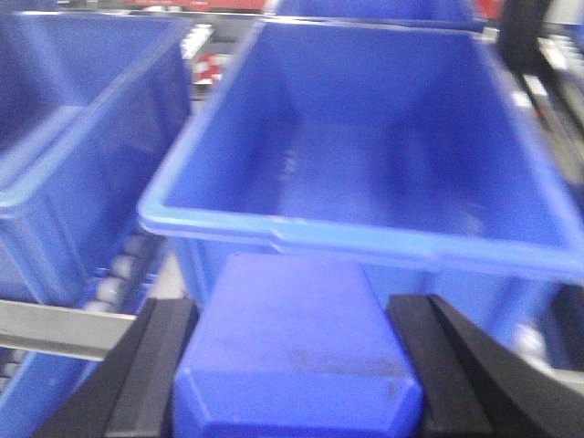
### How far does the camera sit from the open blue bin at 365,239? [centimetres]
34.4 centimetres

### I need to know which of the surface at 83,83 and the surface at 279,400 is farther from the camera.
the surface at 83,83

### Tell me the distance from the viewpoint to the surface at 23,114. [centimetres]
73.6 centimetres

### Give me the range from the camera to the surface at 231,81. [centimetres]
57.3 centimetres

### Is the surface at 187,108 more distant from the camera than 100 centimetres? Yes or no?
no

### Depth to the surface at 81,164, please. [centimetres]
48.3 centimetres

